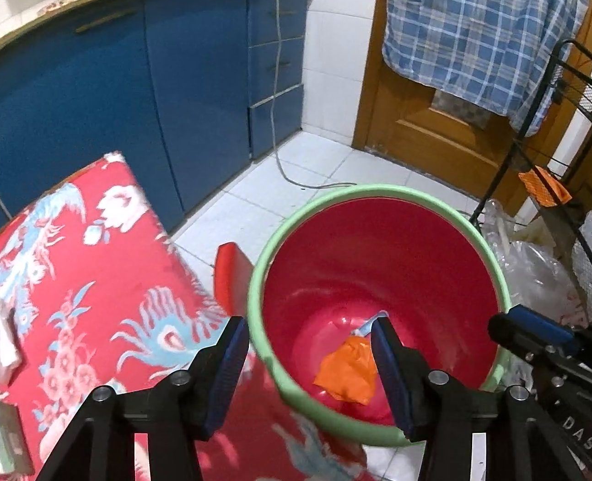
| measured depth of the spot at pixel (326,233) | 312 mm. |
| camera range to the spot at pixel (320,34) | 977 mm. |
| range the spot at pixel (511,359) to the spot at pixel (358,103) | 1147 mm. |
| Distance (the spot at pixel (540,184), the spot at pixel (363,361)) | 427 mm. |
| the spot at pixel (511,359) depth estimate | 324 mm. |
| real distance the spot at pixel (320,34) to the spot at pixel (326,233) | 1106 mm. |
| the spot at pixel (358,103) or the spot at pixel (540,184) in front | The spot at pixel (540,184). |
